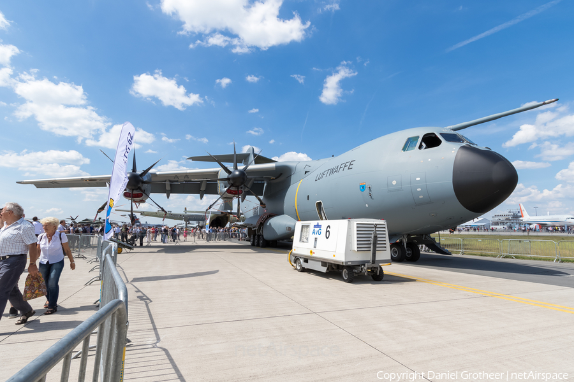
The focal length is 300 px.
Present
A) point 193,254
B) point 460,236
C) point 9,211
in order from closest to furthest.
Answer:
point 9,211 → point 193,254 → point 460,236

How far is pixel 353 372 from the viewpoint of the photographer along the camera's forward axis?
3.30 meters

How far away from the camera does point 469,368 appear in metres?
3.37

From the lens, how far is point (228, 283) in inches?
318

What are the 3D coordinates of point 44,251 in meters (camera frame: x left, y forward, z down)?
(4.53, 5.66, 1.14)

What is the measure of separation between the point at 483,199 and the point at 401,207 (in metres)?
2.34

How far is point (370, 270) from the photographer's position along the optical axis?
28.5 ft

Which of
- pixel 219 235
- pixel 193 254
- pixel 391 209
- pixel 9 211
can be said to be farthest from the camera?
pixel 219 235

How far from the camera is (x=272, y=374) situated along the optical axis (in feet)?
10.7

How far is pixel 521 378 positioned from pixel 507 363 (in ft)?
1.06

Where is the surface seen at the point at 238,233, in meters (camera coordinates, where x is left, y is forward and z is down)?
(6.09, 38.19, 5.44)

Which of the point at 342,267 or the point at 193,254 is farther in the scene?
the point at 193,254

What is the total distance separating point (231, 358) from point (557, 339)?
177 inches

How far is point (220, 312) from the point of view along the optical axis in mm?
5469

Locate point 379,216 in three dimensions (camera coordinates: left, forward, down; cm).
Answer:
(-340, 1106, 92)

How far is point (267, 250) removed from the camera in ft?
61.8

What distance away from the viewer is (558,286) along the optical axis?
7992 millimetres

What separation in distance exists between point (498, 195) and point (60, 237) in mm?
11011

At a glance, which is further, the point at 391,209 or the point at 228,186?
the point at 228,186

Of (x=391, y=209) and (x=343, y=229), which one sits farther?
(x=391, y=209)

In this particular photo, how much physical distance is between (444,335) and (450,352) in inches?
23.9

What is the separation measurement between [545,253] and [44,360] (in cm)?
2153

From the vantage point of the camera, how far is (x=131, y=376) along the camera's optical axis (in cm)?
321
